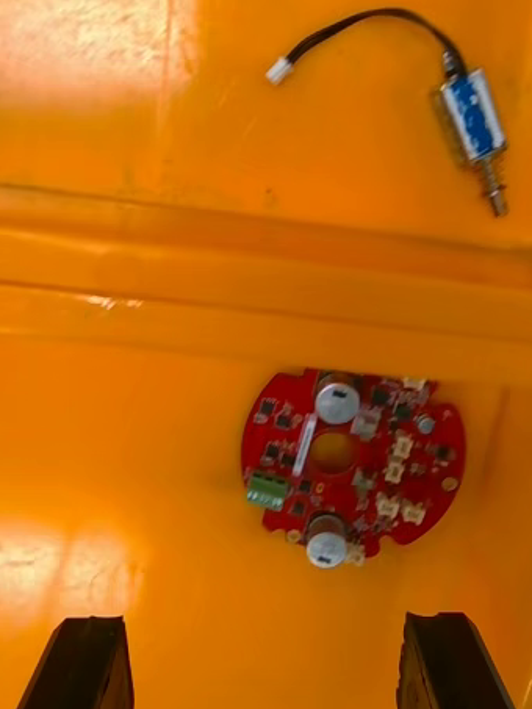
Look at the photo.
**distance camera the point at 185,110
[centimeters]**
21.7 centimeters

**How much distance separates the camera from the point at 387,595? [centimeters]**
28.8 centimeters

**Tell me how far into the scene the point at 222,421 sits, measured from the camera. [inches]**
10.1 inches

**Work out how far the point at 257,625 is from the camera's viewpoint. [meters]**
0.289 meters

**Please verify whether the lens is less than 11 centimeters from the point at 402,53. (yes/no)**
no

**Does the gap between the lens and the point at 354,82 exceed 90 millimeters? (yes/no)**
yes

